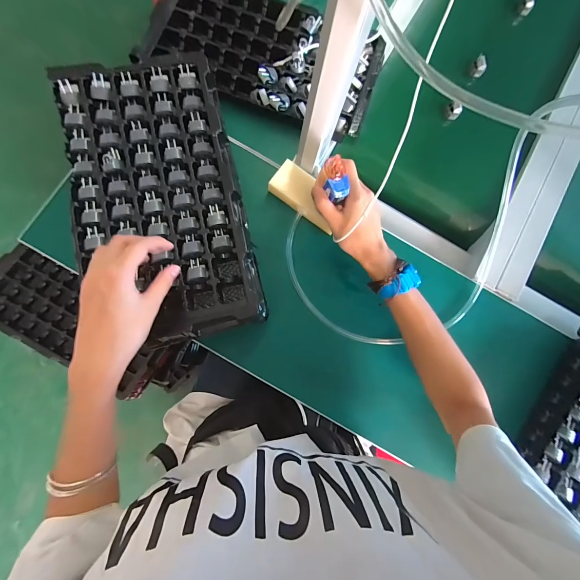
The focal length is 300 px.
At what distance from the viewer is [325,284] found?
46.1 centimetres

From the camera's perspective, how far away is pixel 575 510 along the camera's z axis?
0.398m

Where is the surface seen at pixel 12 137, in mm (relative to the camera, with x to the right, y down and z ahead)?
(-1232, -678, 1348)

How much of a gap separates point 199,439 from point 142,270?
0.272 metres

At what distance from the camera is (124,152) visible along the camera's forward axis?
0.386m

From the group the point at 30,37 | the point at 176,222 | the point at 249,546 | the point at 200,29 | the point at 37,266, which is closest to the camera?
the point at 249,546

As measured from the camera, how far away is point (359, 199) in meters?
0.386

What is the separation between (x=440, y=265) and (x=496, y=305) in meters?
0.113

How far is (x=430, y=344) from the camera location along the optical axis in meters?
0.382

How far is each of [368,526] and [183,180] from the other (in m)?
0.407

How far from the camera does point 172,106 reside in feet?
1.306

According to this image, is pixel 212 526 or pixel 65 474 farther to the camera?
pixel 65 474

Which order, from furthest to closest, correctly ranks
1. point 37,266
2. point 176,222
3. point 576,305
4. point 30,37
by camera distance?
point 30,37, point 37,266, point 576,305, point 176,222

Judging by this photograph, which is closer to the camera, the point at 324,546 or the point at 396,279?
the point at 324,546

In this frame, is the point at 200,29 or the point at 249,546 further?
the point at 200,29

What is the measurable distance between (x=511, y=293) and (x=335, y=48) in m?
0.442

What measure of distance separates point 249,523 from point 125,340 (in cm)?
18.2

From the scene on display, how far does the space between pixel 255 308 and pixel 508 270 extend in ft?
1.380

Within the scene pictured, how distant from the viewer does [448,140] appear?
22.03 inches

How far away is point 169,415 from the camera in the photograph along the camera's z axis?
20.69 inches

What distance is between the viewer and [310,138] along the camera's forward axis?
408 millimetres

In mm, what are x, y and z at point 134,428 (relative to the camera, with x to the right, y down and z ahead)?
(-500, 446, 978)

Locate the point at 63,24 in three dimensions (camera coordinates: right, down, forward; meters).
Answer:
(-1.029, -1.206, 1.377)
